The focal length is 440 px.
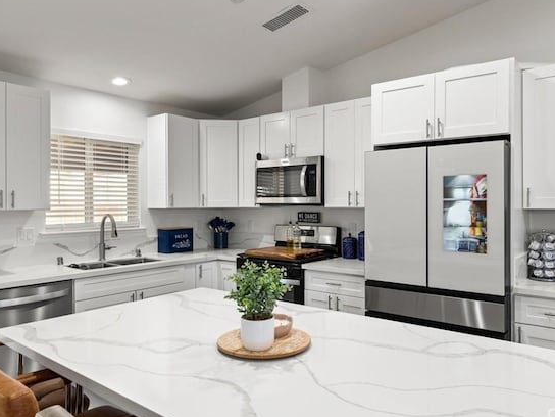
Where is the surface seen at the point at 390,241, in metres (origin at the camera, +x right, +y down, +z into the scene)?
(0.77, 0.23, 2.96)

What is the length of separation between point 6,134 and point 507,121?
3292 mm

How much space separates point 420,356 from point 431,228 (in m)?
1.45

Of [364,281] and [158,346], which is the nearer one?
[158,346]

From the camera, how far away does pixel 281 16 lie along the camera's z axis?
3151mm

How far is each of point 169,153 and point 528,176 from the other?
305 cm

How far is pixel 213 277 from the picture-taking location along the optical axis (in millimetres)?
4234

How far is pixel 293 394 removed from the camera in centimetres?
120

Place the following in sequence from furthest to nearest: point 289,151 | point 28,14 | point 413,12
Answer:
point 289,151, point 413,12, point 28,14

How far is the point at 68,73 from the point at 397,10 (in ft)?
8.63

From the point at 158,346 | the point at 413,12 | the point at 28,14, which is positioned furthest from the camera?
the point at 413,12

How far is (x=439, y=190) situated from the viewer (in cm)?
273

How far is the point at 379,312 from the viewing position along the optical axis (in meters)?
3.04

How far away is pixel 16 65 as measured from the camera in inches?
131

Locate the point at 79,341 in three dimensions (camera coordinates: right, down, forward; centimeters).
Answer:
(-75, 51, 168)

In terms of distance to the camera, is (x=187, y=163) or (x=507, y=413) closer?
(x=507, y=413)

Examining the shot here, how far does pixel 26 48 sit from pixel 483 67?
3.08 meters

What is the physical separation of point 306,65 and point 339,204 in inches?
52.8

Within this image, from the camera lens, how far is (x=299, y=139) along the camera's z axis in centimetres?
397

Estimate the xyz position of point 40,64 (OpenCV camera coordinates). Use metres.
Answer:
(-1.80, -1.09, 3.37)

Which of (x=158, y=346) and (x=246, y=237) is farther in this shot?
(x=246, y=237)

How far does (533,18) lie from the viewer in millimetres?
3065

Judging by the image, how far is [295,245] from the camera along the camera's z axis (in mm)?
4281
